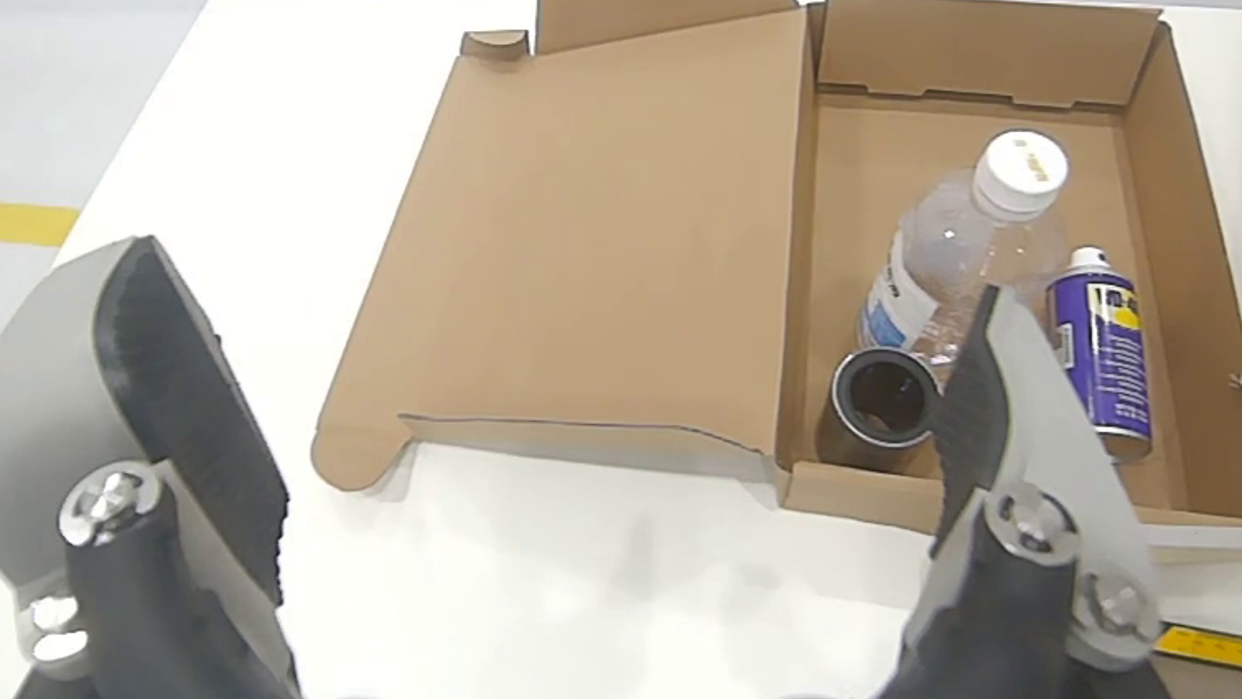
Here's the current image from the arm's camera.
**Question:** To push the blue spray can at (1097,323) toward the short black cylinder at (878,414), should I put my hand on the left or right side of the blue spray can at (1097,323), as seen from the camera? Format: JSON
**Answer:** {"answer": "right"}

**Question:** If the blue spray can at (1097,323) were exchanged with the short black cylinder at (878,414), would the blue spray can at (1097,323) have to travel rightward in the camera's view? Format: JSON
**Answer:** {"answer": "no"}

